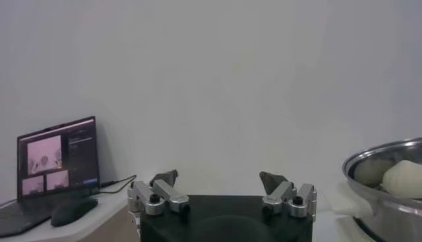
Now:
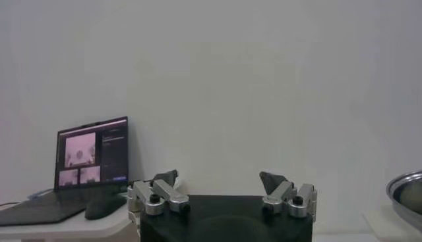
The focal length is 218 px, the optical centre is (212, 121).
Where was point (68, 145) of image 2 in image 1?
[31, 151]
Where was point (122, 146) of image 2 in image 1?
[91, 148]
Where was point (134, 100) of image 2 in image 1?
[101, 98]
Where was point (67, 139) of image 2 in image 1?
[29, 145]
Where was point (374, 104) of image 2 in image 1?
[333, 90]
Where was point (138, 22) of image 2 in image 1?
[99, 16]
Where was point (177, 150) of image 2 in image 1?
[149, 148]
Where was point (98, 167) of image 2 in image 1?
[66, 171]
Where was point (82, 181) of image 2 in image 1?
[48, 188]
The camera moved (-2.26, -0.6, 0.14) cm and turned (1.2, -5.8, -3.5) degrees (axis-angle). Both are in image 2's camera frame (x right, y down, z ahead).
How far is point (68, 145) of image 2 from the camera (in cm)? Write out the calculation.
Same point in image 1: (31, 151)
Lens distortion: small
With the camera's turn undone = (31, 151) rotated by (-1.2, 5.8, 3.5) degrees = (64, 144)
Disparity in x = 64 - 68 = -4 px, too small to triangulate
Estimated depth: about 86.8 cm
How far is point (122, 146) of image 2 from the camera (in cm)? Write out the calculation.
Same point in image 1: (91, 148)
Lens distortion: small
With the camera's turn undone = (91, 148) rotated by (-1.2, 5.8, 3.5) degrees = (117, 145)
Disparity in x = 117 - 122 = -5 px, too small to triangulate
Estimated depth: about 77.5 cm
